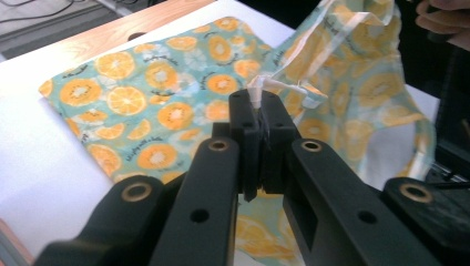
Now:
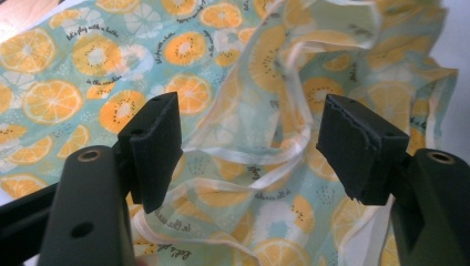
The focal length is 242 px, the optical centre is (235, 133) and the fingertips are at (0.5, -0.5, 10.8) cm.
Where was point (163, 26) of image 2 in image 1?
[208, 65]
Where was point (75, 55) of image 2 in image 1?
[147, 73]
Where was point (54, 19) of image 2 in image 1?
[137, 47]
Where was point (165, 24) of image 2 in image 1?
[209, 65]
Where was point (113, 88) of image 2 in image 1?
[169, 99]
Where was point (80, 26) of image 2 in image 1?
[154, 54]
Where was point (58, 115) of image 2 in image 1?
[129, 110]
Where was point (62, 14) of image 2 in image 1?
[143, 46]
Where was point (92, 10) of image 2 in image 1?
[163, 46]
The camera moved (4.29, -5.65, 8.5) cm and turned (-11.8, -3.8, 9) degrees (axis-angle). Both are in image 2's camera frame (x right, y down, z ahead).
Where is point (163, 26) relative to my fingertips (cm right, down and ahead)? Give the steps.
Match in image 1: (208, 65)
Lens distortion: small
Corrected for the turn = (208, 65) rotated by (11.8, 3.8, -9) degrees = (207, 12)
Parallax in x = 207 − 163 = 44 px
Pixels from centre = 207 − 235 = -28 px
Depth = (focal length × move right − pixels from centre × move ahead) / parallax = (242 × 4.29 − (-28) × 8.5) / 44 = (1038.18 − (-238)) / 44 = 1276.18 / 44 = 29.0 cm
Right of the camera = (x − centre x) × depth / focal length = (163 − 235) × 29.0 / 242 = -8.6 cm
Down from the camera = (y − centre y) × depth / focal length = (26 − 133) × 29.0 / 242 = -12.8 cm
From the fingertips = (right, down, depth) − fingertips = (-8.6, -12.8, 29.0) − (0.5, -0.5, 10.8) = (-9.1, -12.3, 18.2) cm
Would closing now pinch that exact spot? no
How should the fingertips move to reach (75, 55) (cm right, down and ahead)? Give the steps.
Match in image 1: (147, 73)
Lens distortion: small
Corrected for the turn = (147, 73) rotated by (11.8, 3.8, -9) degrees = (147, 33)
Parallax in x = 147 − 75 = 72 px
Pixels from centre = 147 − 235 = -88 px
Depth = (focal length × move right − pixels from centre × move ahead) / parallax = (242 × 4.29 − (-88) × 8.5) / 72 = (1038.18 − (-748)) / 72 = 1786.18 / 72 = 24.8 cm
Right of the camera ≈ -16.5 cm
Down from the camera ≈ -8.1 cm
From the fingertips = (right, down, depth) − fingertips = (-16.5, -8.1, 24.8) − (0.5, -0.5, 10.8) = (-17.0, -7.6, 14.0) cm
Would closing now pinch that exact spot? no
